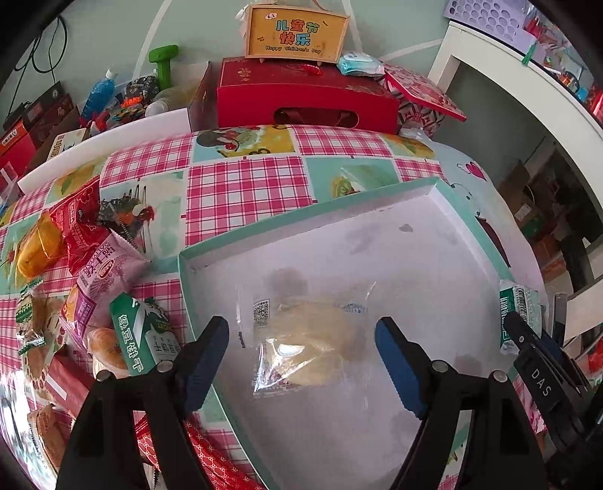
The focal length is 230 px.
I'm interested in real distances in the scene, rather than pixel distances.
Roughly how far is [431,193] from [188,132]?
342mm

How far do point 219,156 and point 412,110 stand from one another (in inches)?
18.22

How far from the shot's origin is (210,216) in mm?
206

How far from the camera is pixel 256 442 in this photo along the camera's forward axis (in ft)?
0.40

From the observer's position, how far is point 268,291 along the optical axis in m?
0.18

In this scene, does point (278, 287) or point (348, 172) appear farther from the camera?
point (348, 172)

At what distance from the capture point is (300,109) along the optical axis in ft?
1.09

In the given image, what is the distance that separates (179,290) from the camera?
0.567 ft

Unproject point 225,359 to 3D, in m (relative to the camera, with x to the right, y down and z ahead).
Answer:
(-0.055, 0.073, 0.151)

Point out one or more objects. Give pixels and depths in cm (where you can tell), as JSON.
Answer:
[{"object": "tray", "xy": [433, 196], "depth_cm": 25.4}, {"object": "table", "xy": [245, 181], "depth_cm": 22.4}, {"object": "clear-wrapped pastry", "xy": [312, 346]}]

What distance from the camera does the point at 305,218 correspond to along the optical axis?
0.20 m

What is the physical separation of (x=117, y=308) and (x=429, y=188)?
338 millimetres

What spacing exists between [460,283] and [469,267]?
31mm

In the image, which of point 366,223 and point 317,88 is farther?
point 317,88

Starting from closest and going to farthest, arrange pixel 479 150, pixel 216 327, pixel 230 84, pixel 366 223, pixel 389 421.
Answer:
1. pixel 216 327
2. pixel 389 421
3. pixel 366 223
4. pixel 230 84
5. pixel 479 150

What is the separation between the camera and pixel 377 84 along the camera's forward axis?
0.38m

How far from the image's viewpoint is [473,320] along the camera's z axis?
0.18m

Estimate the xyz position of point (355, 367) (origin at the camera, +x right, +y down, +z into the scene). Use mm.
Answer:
(42, 82, 159)
